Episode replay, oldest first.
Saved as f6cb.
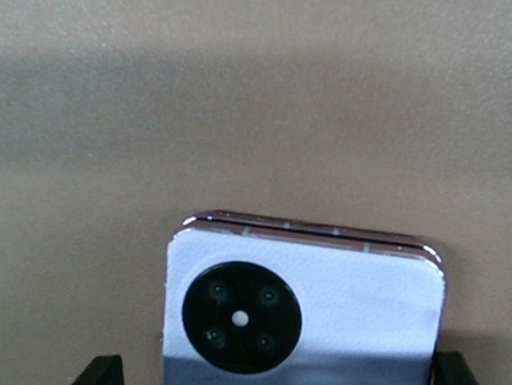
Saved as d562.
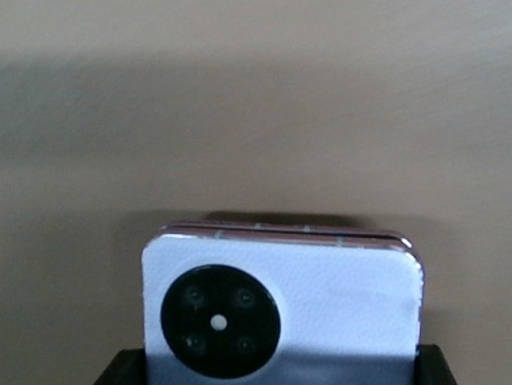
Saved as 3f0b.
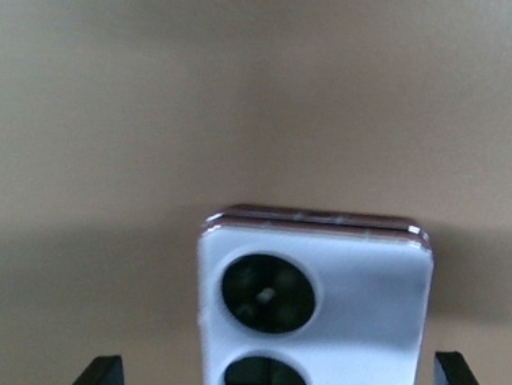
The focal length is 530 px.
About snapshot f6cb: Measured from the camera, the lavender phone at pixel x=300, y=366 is 14 cm away.
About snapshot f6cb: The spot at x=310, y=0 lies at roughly 13 cm from the camera.
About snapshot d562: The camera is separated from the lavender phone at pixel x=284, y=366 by 14 cm.
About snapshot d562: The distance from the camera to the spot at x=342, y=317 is 13 cm.
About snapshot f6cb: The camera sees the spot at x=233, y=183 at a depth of 15 cm.
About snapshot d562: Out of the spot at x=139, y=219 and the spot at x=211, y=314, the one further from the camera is the spot at x=139, y=219.
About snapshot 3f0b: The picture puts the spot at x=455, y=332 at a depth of 19 cm.
